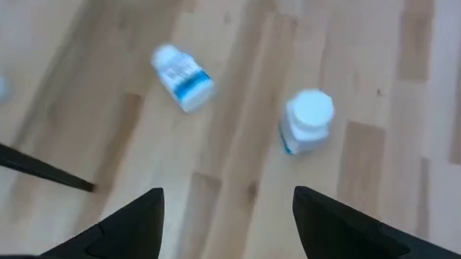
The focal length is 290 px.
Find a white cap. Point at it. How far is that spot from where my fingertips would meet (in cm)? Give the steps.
Where the fingertips would meet: at (228, 200), depth ≈ 11.0 cm
White cap: at (167, 51), depth ≈ 37.1 cm
Forward = object depth - fingertip depth = 37.1 - 11.0 = 26.1 cm
Right of the fingertips ≈ -5.5 cm
Down from the fingertips ≈ -14.8 cm
Total distance = sqrt(forward^2 + right^2 + down^2) = sqrt(26.1^2 + (-5.5)^2 + (-14.8)^2) = 30.5 cm
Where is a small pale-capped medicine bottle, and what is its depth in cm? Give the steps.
Location: (188, 83)
Opposite edges: (158, 48), (204, 103)
Size in the image = sqrt((204 - 158)^2 + (103 - 48)^2) = 72 px
Physical size ≈ 9.3 cm
Depth = focal length * physical size / size in the image = 290 * 9.3 / 72 = 37.5 cm
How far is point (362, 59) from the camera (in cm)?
38.4
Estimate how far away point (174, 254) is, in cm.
33.0
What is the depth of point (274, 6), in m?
0.422
